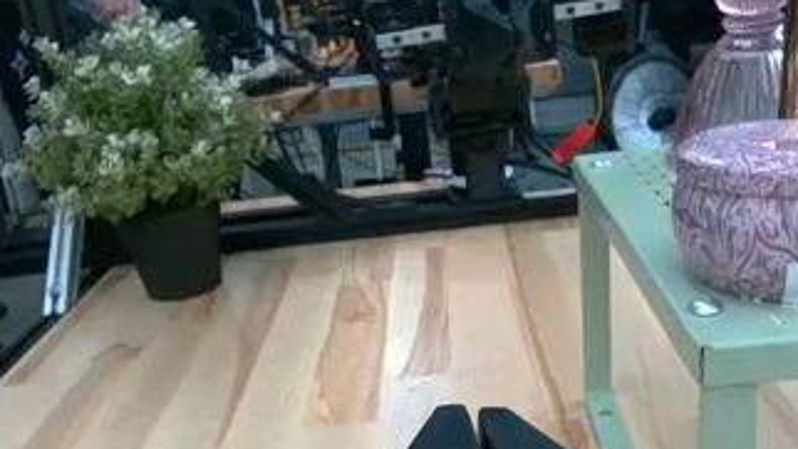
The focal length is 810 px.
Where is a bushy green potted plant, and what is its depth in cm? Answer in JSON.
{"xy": [149, 132], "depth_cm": 56.8}
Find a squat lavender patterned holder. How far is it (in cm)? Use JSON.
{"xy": [794, 184], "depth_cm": 20.3}
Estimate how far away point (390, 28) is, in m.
0.611
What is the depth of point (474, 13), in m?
0.555
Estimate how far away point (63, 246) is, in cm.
67.9
